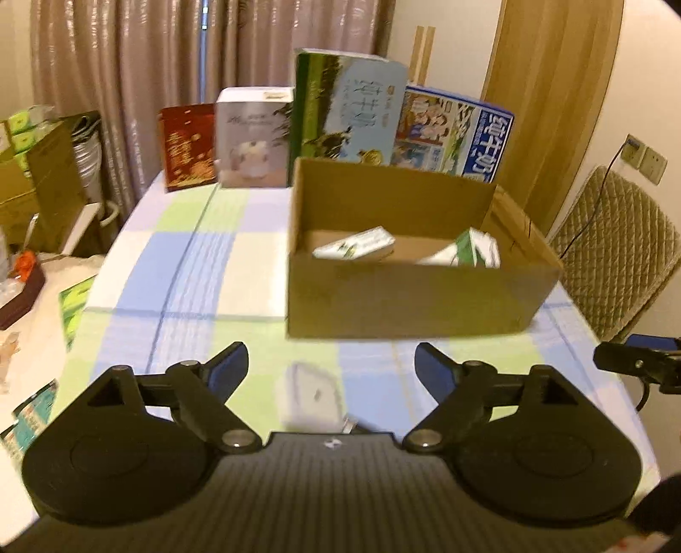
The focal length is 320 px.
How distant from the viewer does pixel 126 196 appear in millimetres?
1397

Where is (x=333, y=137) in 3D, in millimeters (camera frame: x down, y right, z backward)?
(-246, 1, -554)

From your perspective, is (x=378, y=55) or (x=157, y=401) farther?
(x=378, y=55)

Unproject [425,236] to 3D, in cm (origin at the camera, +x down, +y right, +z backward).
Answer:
(-5.8, 16.1, -53.6)

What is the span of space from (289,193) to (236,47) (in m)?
1.012

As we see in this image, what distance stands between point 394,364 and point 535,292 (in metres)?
0.198

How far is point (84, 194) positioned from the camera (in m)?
1.054

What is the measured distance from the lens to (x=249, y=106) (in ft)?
1.592

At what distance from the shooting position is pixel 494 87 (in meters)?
0.617

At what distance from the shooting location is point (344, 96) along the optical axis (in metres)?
0.499

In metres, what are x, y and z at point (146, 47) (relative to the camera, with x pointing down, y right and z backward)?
(-0.993, -0.831, -0.967)

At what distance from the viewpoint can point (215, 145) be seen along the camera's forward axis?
0.541m

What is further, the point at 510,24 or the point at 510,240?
the point at 510,24

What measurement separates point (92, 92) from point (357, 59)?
141.5 centimetres

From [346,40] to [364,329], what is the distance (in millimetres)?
1378

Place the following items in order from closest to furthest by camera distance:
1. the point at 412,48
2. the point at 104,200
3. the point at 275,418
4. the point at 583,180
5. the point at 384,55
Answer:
the point at 275,418
the point at 583,180
the point at 412,48
the point at 384,55
the point at 104,200

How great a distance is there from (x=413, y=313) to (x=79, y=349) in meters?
0.409

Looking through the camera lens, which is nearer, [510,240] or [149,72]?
[510,240]

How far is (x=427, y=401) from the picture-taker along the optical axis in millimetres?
320

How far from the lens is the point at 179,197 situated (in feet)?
1.802

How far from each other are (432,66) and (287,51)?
2.179 feet

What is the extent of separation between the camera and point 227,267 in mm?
436

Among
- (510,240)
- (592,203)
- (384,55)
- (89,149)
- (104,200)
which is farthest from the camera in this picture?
(104,200)
